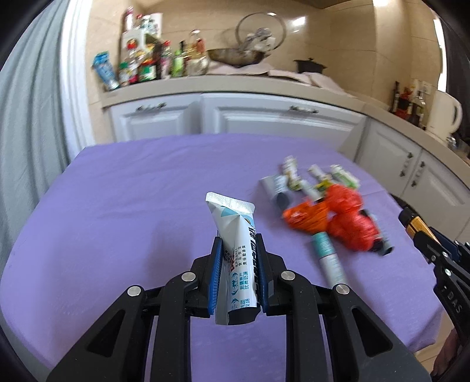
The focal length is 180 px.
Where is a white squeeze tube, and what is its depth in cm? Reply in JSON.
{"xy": [232, 215], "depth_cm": 11.9}
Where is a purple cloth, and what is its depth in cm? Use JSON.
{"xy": [126, 217], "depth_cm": 21.8}
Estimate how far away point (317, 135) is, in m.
0.703
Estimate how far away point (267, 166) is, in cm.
34.7
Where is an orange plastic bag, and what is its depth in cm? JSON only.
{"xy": [307, 217], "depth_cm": 20.5}
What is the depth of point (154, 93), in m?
0.531
